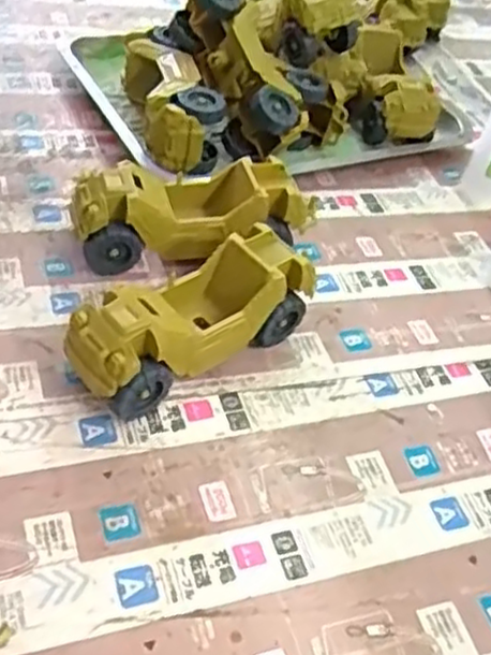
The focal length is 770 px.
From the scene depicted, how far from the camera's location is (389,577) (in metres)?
0.422

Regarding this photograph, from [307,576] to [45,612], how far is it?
136 millimetres

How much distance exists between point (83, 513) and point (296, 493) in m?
0.122

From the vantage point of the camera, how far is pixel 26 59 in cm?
72.6

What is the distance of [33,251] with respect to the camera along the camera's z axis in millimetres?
541

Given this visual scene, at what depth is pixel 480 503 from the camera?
18.41 inches

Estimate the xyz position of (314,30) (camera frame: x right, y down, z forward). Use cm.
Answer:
(5.9, -25.5, 65.9)

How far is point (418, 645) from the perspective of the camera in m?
0.400

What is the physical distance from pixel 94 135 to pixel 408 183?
28.3 cm

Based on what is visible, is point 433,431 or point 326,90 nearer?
point 433,431

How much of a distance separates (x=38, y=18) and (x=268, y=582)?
652 millimetres

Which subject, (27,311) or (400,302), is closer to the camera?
(27,311)

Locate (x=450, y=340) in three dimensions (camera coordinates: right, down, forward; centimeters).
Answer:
(14.8, 1.0, 55.7)

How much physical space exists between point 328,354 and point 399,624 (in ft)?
0.601

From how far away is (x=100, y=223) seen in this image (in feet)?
1.664

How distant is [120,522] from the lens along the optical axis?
1.345 feet

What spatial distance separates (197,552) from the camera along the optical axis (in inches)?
16.02

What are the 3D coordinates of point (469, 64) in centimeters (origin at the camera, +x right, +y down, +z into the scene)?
(26.9, -31.6, 92.6)

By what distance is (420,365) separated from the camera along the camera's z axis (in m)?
0.533

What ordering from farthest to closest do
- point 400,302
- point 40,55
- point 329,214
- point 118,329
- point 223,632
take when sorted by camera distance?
point 40,55 → point 329,214 → point 400,302 → point 118,329 → point 223,632

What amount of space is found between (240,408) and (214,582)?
11.4cm

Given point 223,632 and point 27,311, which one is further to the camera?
point 27,311

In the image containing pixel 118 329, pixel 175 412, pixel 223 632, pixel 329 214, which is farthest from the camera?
pixel 329 214
